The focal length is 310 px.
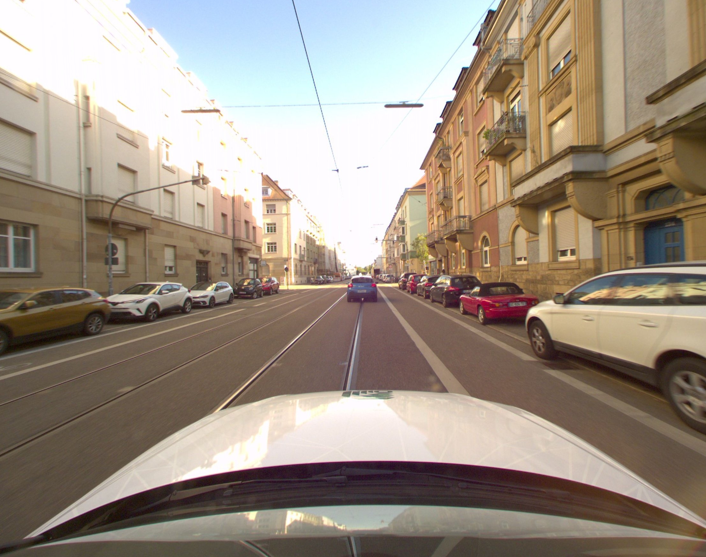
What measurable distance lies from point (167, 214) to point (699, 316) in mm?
23722

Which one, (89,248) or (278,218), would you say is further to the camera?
(278,218)

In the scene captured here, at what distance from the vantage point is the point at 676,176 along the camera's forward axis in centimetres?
629

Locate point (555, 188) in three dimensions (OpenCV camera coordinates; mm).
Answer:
(6971, -3051, 10353)

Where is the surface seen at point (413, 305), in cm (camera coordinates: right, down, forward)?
(298, 131, 1510)

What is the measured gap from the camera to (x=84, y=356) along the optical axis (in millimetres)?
6754

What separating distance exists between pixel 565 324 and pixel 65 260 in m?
17.7

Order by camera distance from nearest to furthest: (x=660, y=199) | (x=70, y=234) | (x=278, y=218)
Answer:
(x=660, y=199)
(x=70, y=234)
(x=278, y=218)

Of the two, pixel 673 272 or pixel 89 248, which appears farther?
pixel 89 248

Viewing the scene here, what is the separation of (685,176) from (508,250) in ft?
32.1

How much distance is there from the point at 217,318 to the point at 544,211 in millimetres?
13749

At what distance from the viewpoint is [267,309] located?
1481cm

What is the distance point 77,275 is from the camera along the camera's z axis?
1389cm

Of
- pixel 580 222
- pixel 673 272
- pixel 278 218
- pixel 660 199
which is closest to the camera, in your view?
pixel 673 272

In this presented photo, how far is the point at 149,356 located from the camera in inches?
252

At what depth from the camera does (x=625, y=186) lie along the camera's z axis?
8.65 metres

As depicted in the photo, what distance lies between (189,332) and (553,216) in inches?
524

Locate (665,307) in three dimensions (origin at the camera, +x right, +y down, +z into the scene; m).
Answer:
(3.43, 0.32, 3.30)

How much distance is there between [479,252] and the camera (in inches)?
790

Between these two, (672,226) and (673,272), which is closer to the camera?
(673,272)

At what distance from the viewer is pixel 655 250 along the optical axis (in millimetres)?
8234

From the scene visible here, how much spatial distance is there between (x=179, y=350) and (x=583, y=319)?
7.58m

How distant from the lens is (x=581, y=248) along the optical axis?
1007cm
